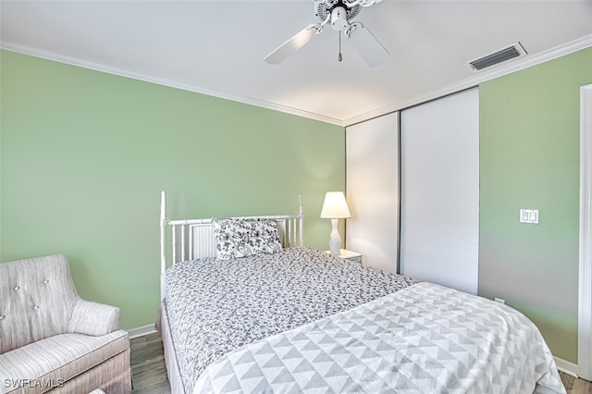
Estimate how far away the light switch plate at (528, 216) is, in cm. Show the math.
Edge pixels: (519, 216), (539, 216)
Real span ≈ 16.4 cm
Apparent span = 539 - 519 = 20 px
Focal length ≈ 260 px
Distance = focal length × real span / apparent span = 260 × 16.4 / 20 = 213.2 cm
